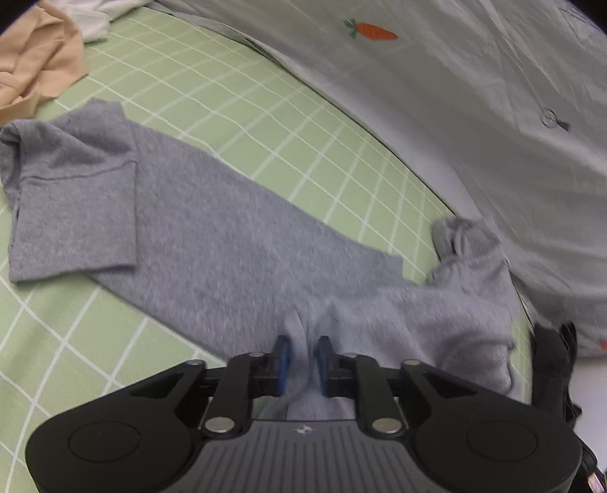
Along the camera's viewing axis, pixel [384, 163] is 0.36 m out.
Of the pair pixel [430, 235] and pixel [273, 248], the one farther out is pixel [430, 235].
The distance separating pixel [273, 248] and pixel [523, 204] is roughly 0.43 m.
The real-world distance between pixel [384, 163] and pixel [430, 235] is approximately 0.12 m.
